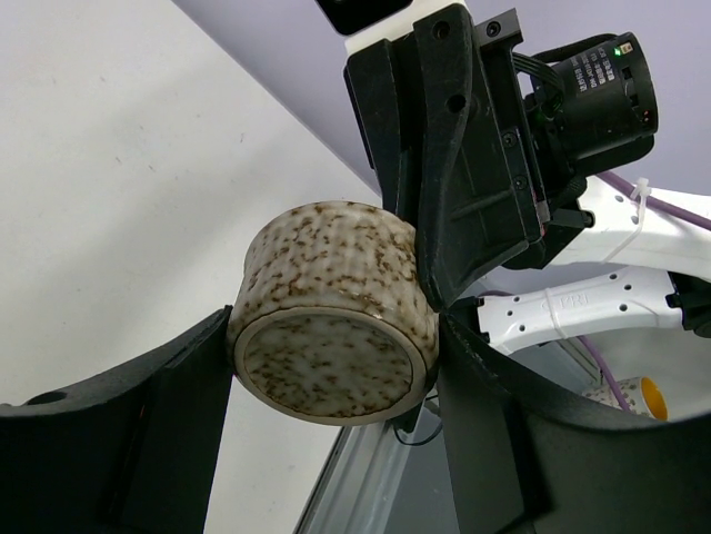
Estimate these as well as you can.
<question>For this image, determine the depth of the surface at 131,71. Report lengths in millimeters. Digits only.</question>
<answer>566</answer>
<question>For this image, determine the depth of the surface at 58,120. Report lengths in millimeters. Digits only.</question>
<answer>480</answer>
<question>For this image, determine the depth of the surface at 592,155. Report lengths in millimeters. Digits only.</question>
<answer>254</answer>
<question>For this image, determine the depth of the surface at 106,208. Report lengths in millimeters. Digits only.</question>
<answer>470</answer>
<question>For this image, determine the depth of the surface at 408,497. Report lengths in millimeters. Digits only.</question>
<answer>533</answer>
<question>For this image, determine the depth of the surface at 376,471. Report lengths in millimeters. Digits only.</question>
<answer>524</answer>
